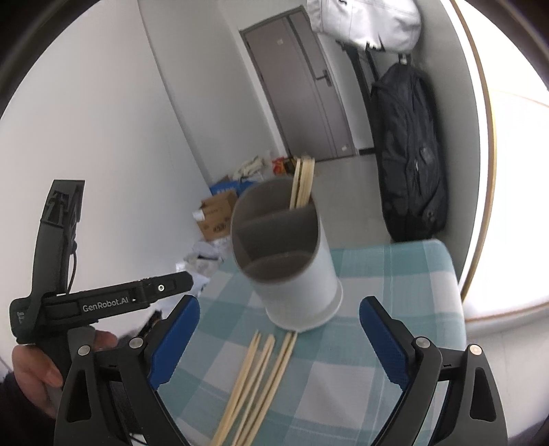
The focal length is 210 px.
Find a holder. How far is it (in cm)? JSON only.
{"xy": [295, 285], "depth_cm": 21.4}
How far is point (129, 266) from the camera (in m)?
0.862
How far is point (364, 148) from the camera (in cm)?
216.4
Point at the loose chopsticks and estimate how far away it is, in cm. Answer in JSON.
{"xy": [261, 371], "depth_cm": 22.7}
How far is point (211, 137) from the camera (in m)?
1.460
